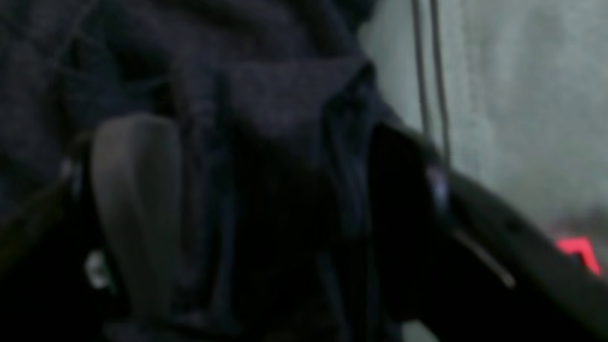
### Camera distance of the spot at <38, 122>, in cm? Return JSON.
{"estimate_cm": 14.4}

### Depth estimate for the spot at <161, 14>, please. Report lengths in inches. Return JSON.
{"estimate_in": 6.1}

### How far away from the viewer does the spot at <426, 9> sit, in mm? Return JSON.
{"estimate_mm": 175}

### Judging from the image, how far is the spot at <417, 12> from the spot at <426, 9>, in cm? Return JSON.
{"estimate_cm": 0.3}

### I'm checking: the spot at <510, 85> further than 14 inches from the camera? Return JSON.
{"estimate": false}

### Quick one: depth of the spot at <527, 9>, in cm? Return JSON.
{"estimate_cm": 17.0}

